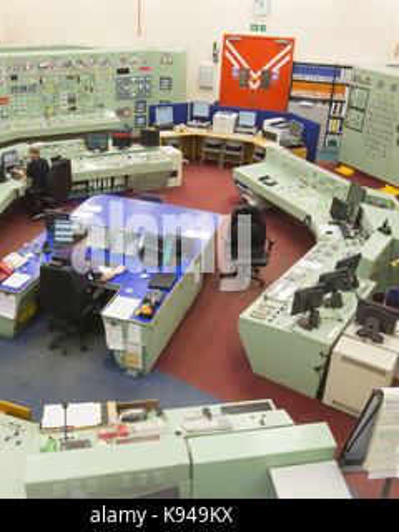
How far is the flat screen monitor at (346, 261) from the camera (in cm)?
547.1
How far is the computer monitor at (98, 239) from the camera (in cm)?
648.0
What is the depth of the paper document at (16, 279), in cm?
581.6
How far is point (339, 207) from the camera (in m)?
7.082
